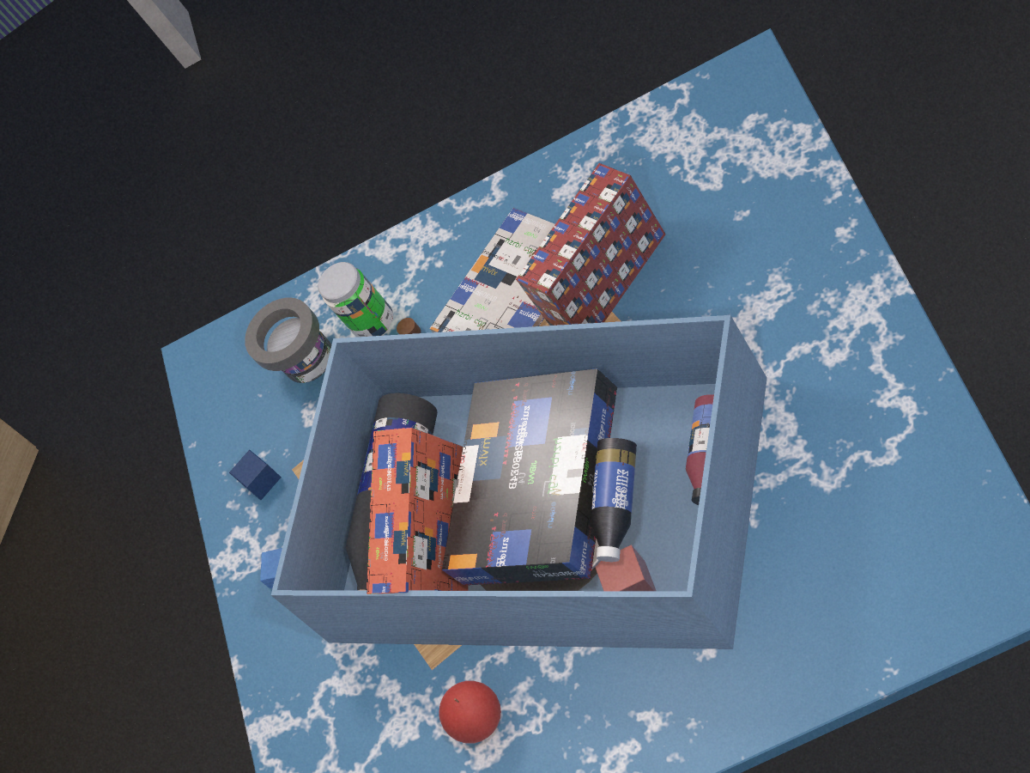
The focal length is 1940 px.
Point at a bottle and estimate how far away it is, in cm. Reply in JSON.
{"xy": [613, 495], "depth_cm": 251.1}
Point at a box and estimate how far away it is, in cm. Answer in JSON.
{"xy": [411, 511], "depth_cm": 256.3}
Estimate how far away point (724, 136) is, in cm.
292.5
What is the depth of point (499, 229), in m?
2.989
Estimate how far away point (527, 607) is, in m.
2.498
